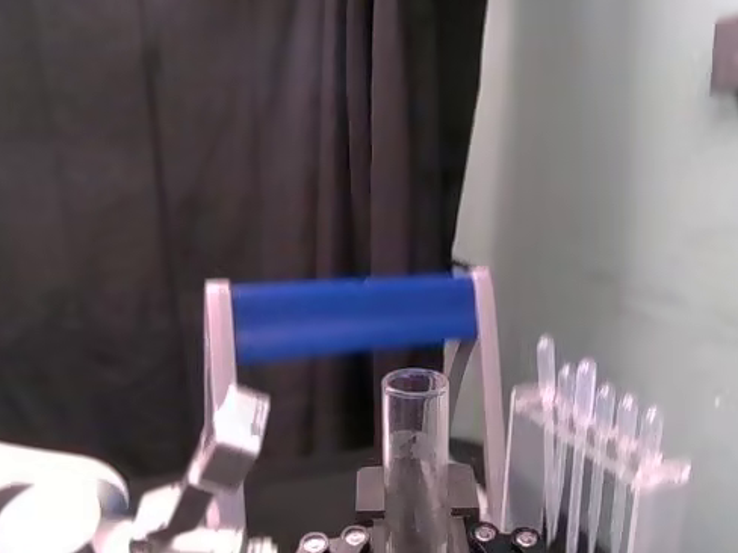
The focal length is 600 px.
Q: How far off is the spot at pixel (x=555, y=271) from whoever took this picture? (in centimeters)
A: ~103.1 cm.
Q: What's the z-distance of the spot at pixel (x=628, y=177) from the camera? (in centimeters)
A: ~87.6 cm.
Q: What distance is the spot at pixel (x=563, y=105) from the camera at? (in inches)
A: ~39.6 in.
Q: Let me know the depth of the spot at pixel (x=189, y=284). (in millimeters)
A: ~1129 mm.
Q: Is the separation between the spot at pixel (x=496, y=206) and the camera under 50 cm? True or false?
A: False.
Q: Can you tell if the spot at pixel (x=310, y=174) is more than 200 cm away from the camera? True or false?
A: False.
